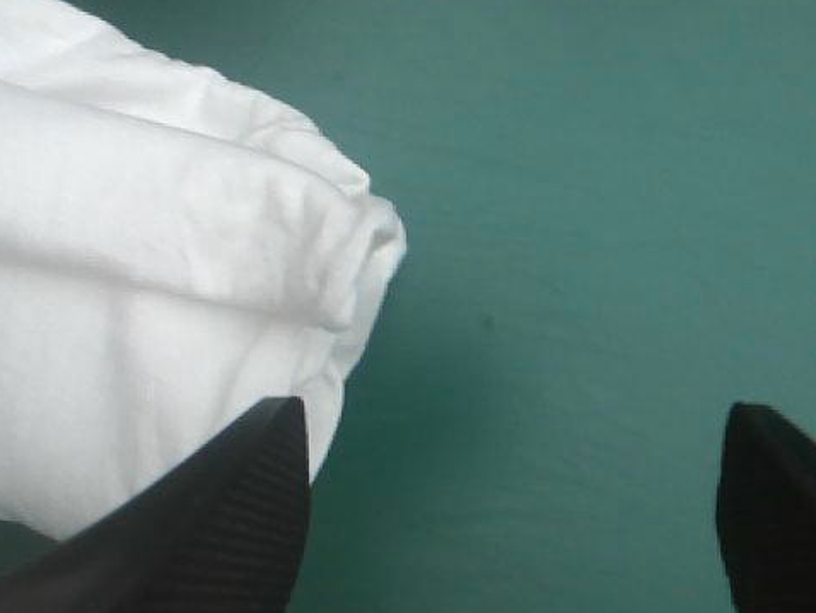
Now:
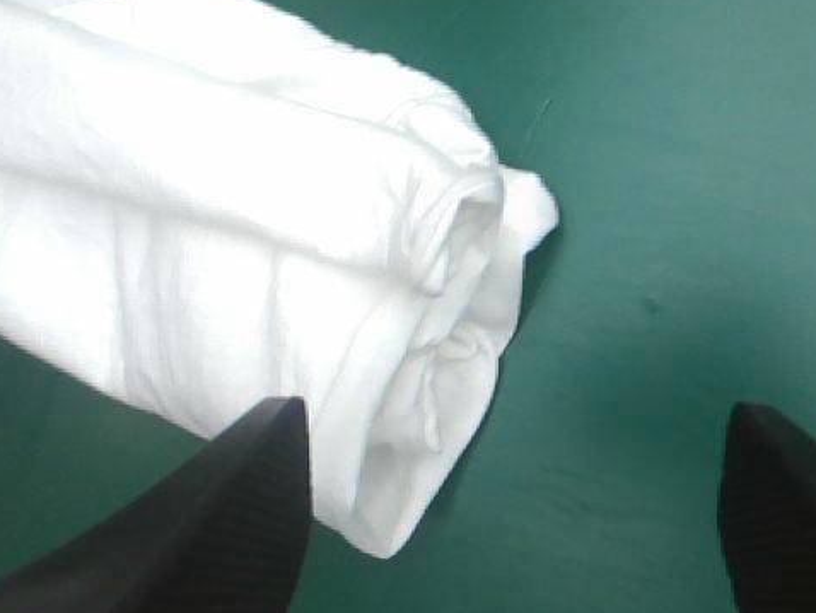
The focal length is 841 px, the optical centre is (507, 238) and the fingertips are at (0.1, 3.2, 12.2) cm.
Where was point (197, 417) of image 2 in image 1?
out of view
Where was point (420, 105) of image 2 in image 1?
[284, 129]
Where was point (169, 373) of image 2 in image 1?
out of view
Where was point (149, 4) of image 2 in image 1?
out of view
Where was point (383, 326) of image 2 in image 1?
[265, 368]
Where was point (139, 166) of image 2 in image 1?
out of view
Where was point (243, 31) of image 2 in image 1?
[33, 31]
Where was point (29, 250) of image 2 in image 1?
out of view
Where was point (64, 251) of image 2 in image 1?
out of view
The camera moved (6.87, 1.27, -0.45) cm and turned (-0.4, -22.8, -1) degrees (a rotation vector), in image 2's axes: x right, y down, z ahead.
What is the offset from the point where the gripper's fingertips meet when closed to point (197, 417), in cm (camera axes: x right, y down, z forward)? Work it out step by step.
Same point in image 1: out of view, so can't triangulate
Depth ≈ 26.0 cm
Right of the camera = (x − centre x) × depth ÷ focal length = (197 − 507) × 26.0 ÷ 841 = -9.6 cm
Down from the camera = (y − centre y) × depth ÷ focal length = (417 − 238) × 26.0 ÷ 841 = 5.5 cm
From the fingertips = (right, down, depth) − fingertips = (-9.6, 5.5, 26.0) − (0.1, 3.2, 12.2) = (-9.7, 2.3, 13.8) cm
Between the fingers? no
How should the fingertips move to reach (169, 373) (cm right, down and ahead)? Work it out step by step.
Same point in image 1: out of view, so can't triangulate
Depth ≈ 26.5 cm
Right of the camera ≈ -10.5 cm
Down from the camera ≈ 4.2 cm
From the fingertips = (right, down, depth) − fingertips = (-10.5, 4.2, 26.5) − (0.1, 3.2, 12.2) = (-10.6, 1.0, 14.3) cm
Between the fingers? no
